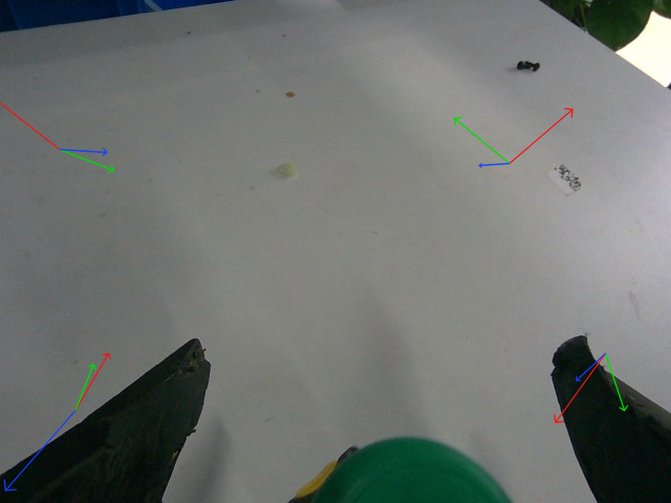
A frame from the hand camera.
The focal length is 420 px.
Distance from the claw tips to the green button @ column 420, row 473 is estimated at 0.03 m.
